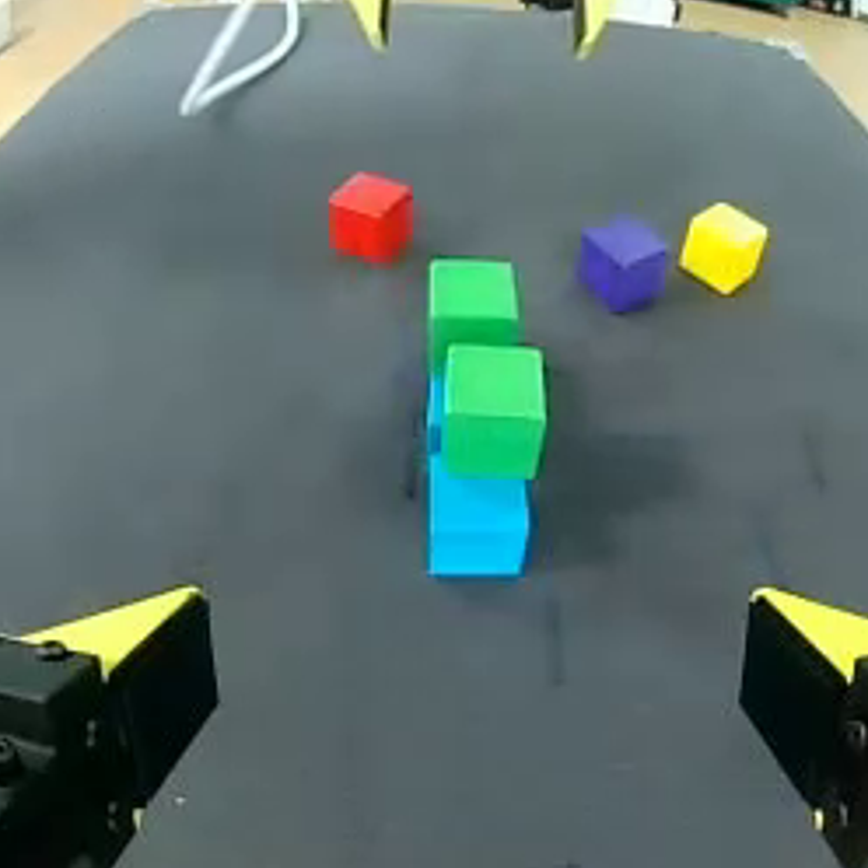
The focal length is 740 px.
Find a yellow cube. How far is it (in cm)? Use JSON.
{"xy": [729, 243], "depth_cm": 35.2}
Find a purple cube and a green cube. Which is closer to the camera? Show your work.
Purple cube: at (628, 260), depth ≈ 33.0 cm
Green cube: at (495, 383), depth ≈ 22.2 cm
Compare the depths: 22.2 < 33.0
Closer to the camera: green cube
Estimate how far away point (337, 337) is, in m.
0.318
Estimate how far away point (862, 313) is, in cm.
36.7
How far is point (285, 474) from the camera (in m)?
0.260
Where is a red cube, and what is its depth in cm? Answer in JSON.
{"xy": [369, 211], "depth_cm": 34.1}
